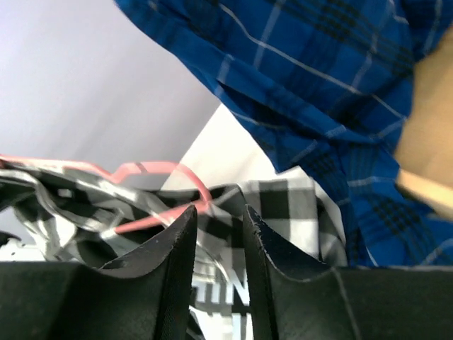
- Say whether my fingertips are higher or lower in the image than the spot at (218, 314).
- In the image, the fingertips appear higher than the spot at (218, 314).
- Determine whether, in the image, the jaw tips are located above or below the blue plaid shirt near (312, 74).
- The jaw tips appear below the blue plaid shirt near (312, 74) in the image.
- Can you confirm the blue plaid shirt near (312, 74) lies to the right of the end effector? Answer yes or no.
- yes
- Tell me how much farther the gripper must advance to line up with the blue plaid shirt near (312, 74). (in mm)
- Along where the gripper points, the separation between its tips and the blue plaid shirt near (312, 74) is 198 mm.
